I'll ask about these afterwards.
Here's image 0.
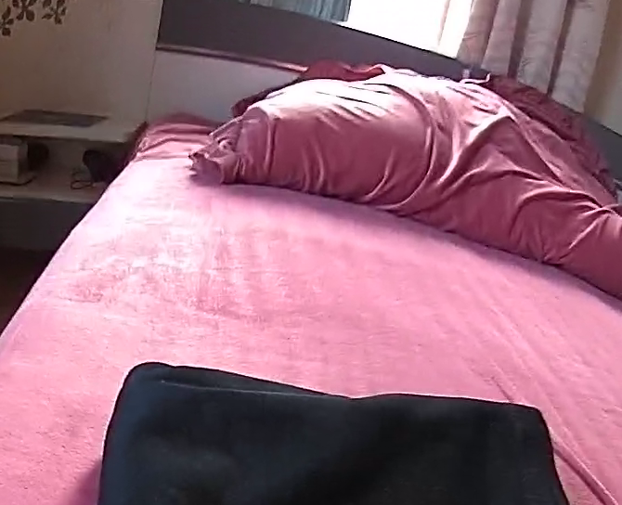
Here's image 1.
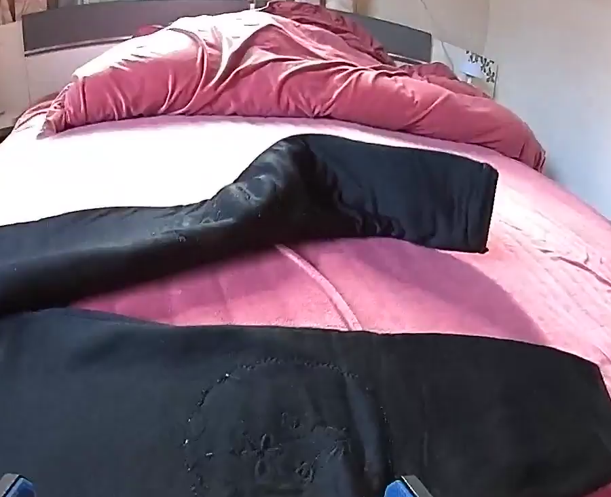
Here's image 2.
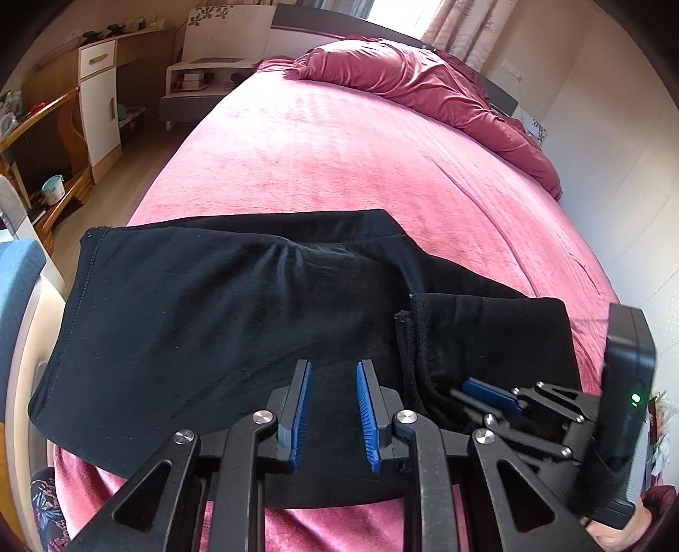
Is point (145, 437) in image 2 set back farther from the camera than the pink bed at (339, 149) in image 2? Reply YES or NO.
NO
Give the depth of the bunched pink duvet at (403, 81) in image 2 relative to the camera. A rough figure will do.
74 centimeters
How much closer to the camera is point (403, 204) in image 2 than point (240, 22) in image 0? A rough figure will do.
132 centimeters
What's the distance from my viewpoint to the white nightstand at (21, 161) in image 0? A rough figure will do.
151 centimeters
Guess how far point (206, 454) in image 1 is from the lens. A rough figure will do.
22 centimeters
